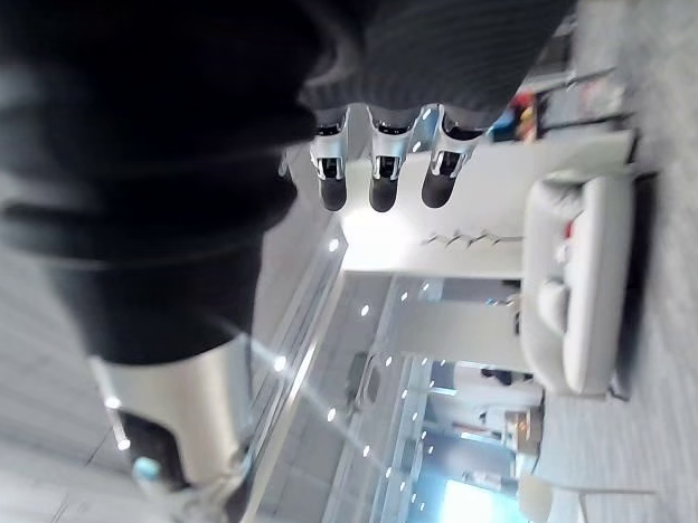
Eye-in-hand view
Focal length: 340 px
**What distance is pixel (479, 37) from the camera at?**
2.8 inches

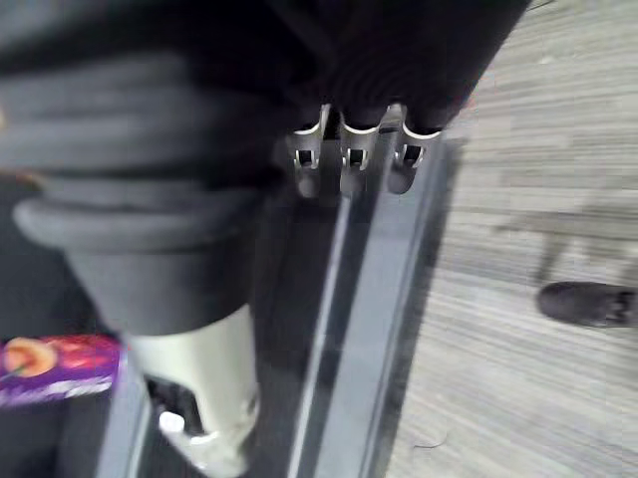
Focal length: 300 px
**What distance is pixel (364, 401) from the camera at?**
21.1 inches

